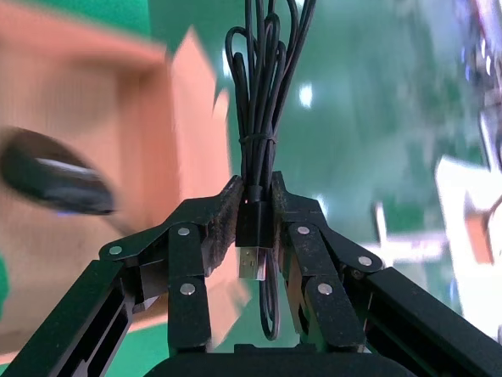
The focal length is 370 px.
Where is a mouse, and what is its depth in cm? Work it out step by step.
Position in the image: (43, 169)
Edge pixels: (2, 149), (114, 205)
Size in pixels = sqrt((114 - 2)^2 + (205 - 149)^2) = 125 px
True size ≈ 9.1 cm
Depth = focal length * true size / size in pixels = 370 * 9.1 / 125 = 26.9 cm
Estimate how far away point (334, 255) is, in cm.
10.1
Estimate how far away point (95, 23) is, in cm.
36.2
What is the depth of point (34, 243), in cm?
28.1
